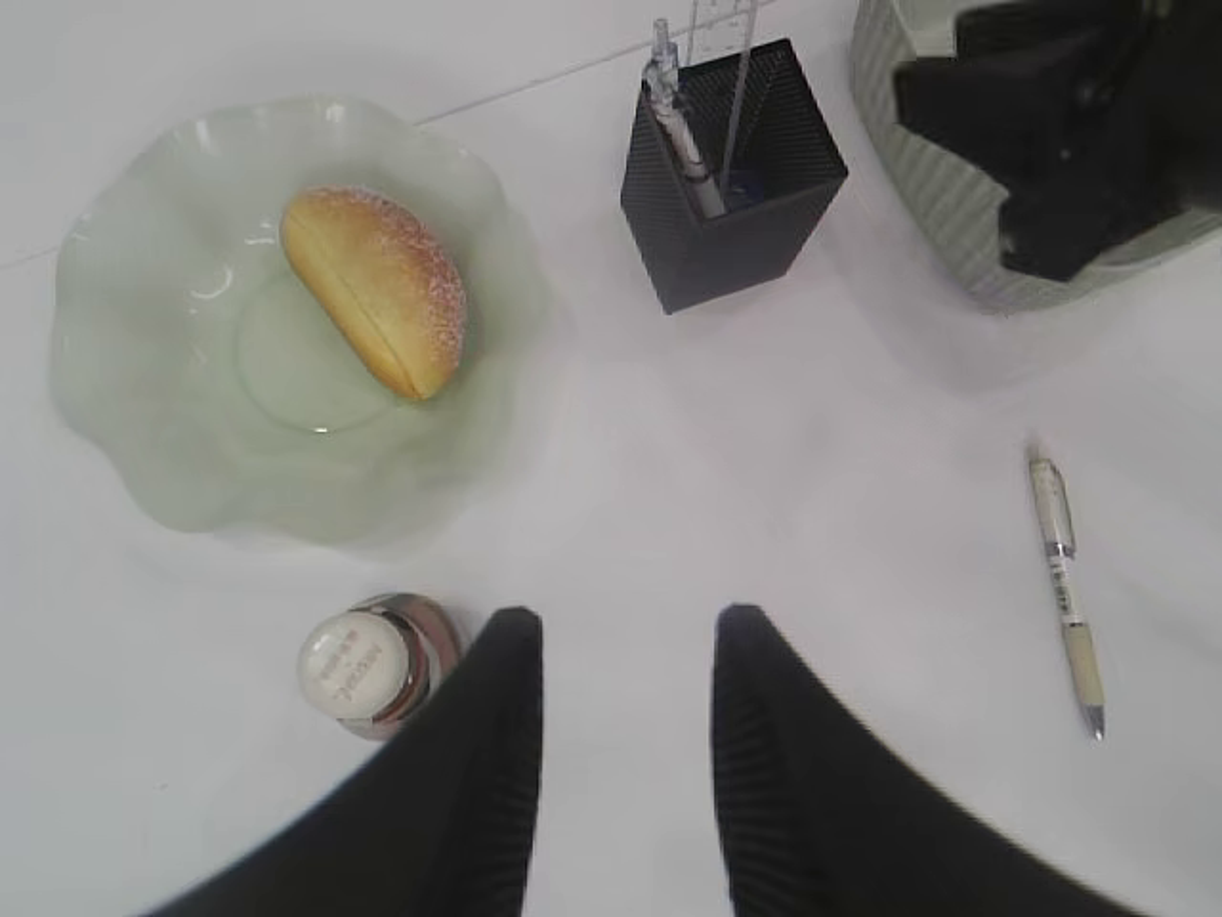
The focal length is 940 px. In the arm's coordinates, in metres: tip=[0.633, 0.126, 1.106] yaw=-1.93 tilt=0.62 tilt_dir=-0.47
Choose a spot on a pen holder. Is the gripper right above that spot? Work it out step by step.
Pen holder: pixel (787, 167)
Where the gripper would land: (562, 670)
Offset right in the picture ≈ 0.102 m
Offset up in the picture ≈ 0.238 m
Picture right, in the arm's axes = (cos(yaw), sin(yaw)) = (cos(-1.93), sin(-1.93)) = (-0.352, -0.936)
Picture up, in the arm's axes = (-sin(yaw), cos(yaw)) = (0.936, -0.352)
Move = offset right × picture right + offset up × picture up = 0.102 × (-0.352, -0.936) + 0.238 × (0.936, -0.352) = (0.187, -0.179) m
Target = tip + move = (0.633, 0.126) + (0.187, -0.179) = (0.820, -0.053) m
Length of the move = √(0.187² + (-0.179)²) = 0.259 m
Lined up (within 0.02 m)? 0.259 ≥ 0.02, so no
